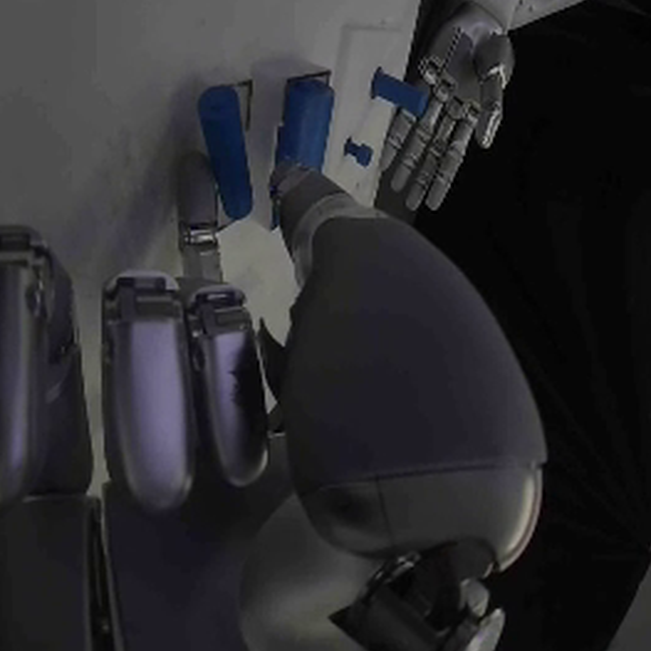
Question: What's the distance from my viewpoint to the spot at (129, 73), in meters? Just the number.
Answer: 0.080

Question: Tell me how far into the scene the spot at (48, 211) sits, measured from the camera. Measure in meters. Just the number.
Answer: 0.077

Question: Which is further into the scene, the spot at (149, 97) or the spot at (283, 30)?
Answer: spot at (283, 30)

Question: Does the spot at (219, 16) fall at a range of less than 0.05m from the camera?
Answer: no

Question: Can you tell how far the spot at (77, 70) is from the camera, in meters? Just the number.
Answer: 0.065

